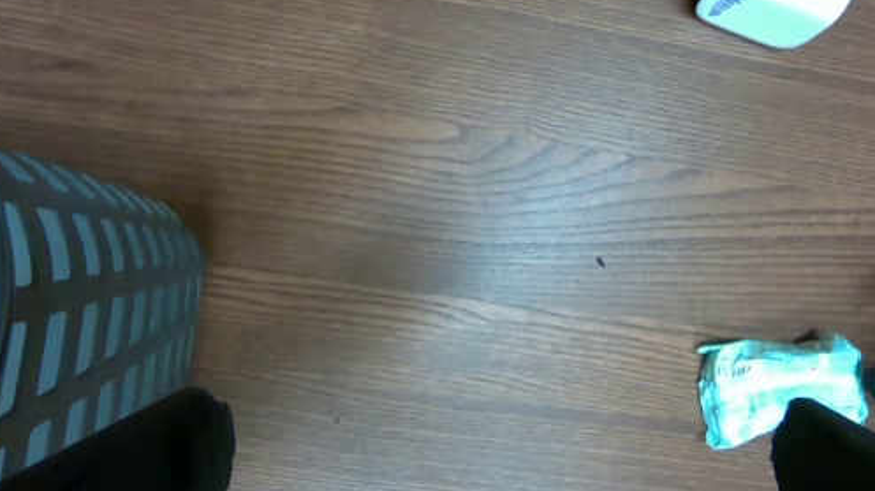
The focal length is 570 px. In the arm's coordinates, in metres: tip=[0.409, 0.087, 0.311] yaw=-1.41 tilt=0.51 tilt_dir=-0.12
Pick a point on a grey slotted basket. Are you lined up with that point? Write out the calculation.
Grey slotted basket: at (64, 326)
Going straight down, the gripper lands at: (430, 282)
Offset right in the picture ≈ -0.130 m
Offset up in the picture ≈ 0.000 m
Picture right, in the arm's axes = (cos(yaw), sin(yaw)) = (cos(-1.41), sin(-1.41)) = (0.160, -0.987)
Picture up, in the arm's axes = (-sin(yaw), cos(yaw)) = (0.987, 0.160)
Move = offset right * picture right + offset up * picture up = -0.130 * (0.160, -0.987) + 0.000 * (0.987, 0.160) = (-0.021, 0.128) m
New position = tip + move = (0.409, 0.087) + (-0.021, 0.128) = (0.388, 0.215) m
Length of the move = sqrt((-0.021)^2 + 0.128^2) = 0.130 m
Lined up (within 0.02 m)? 0.130 >= 0.02, so no
